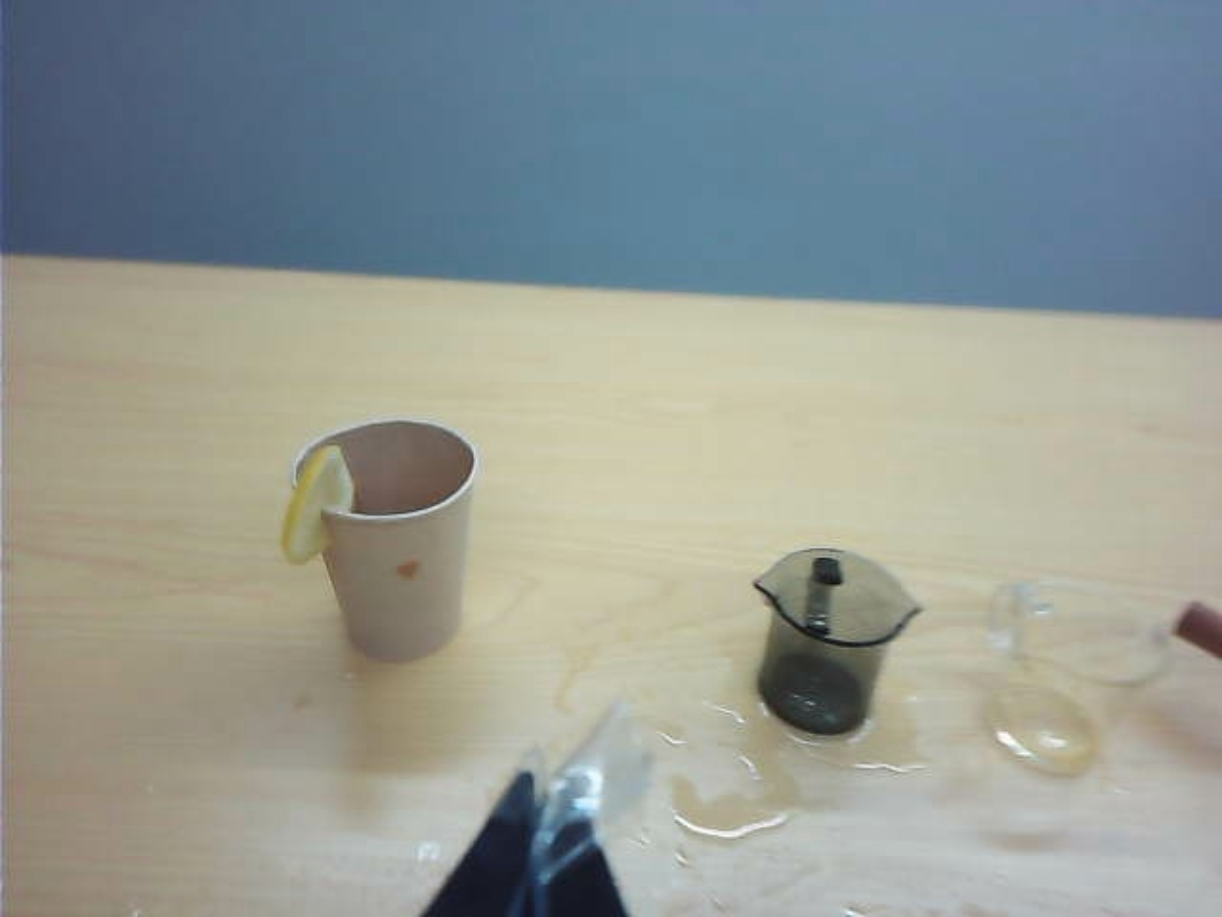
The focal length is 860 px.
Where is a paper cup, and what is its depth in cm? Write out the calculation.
Pixel: (405, 554)
Opposite edges: (368, 422), (447, 640)
Size in pixels = √((447 − 368)² + (640 − 422)²) = 232 px
Physical size ≈ 10.6 cm
Depth = focal length × physical size ÷ size in pixels = 860 × 10.6 ÷ 232 = 39.3 cm
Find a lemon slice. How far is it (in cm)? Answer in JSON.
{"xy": [316, 501], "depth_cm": 33.0}
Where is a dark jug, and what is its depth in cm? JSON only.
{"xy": [831, 640], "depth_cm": 34.5}
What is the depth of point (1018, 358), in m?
0.697
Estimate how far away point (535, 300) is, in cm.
73.3
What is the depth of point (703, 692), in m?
0.396
